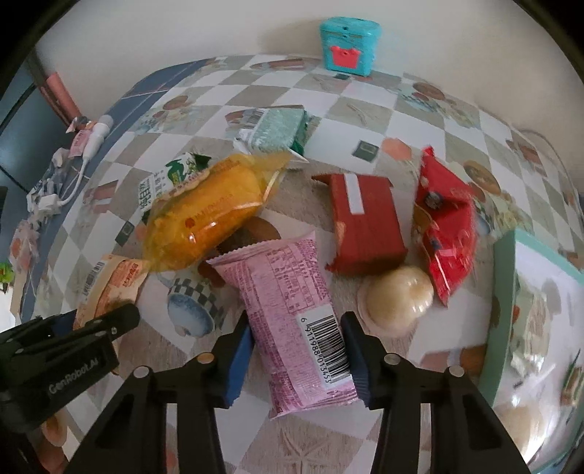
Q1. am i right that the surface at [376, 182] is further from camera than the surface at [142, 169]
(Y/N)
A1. N.

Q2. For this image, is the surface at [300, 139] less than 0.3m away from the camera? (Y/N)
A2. Y.

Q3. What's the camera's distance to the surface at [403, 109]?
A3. 0.206m.

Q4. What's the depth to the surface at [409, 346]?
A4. 0.125m.

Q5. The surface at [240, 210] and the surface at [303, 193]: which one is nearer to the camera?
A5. The surface at [240, 210].

